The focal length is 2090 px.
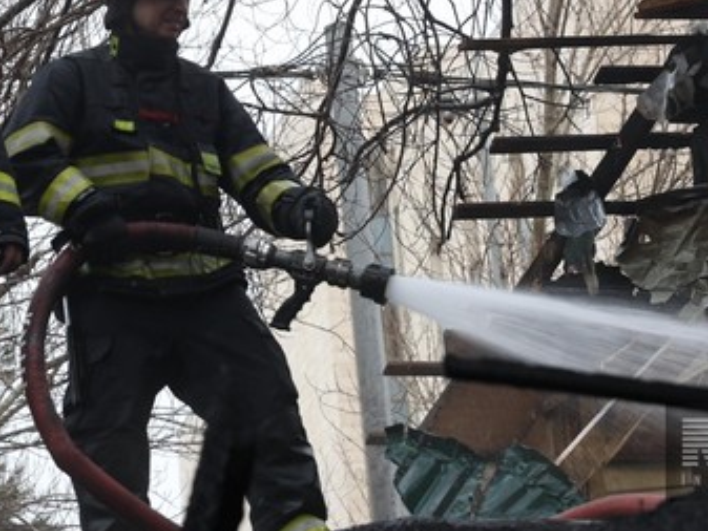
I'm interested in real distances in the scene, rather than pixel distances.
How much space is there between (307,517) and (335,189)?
12.8ft

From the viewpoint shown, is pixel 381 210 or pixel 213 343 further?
pixel 381 210

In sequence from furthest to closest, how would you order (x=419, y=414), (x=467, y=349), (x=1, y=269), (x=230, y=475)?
(x=419, y=414) → (x=467, y=349) → (x=1, y=269) → (x=230, y=475)

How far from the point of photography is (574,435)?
1293 cm

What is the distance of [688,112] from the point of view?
33.9 ft

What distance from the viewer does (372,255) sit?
11.3 meters

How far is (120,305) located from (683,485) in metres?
5.76

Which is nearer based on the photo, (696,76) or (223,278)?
(223,278)

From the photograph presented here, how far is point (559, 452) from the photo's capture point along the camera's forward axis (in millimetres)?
13087

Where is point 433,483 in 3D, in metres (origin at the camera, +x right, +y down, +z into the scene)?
(0.39, 1.08, 10.45)

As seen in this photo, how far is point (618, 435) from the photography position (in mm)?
11855

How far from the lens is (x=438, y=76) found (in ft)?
30.6

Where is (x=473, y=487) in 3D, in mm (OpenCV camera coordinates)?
(577, 1080, 10301)

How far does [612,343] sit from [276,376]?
531cm

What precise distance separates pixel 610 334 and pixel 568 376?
8.41 m

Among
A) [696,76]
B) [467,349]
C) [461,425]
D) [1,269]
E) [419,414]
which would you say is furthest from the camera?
[419,414]

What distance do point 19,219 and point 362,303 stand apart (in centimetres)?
705

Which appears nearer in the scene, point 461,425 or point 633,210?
point 633,210

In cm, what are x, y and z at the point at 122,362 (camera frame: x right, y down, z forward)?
(-67, 28, 602)

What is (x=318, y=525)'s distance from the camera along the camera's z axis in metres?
5.90

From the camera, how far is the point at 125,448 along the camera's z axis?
5994mm

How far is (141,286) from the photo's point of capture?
6.02 m

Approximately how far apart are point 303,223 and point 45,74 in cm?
88
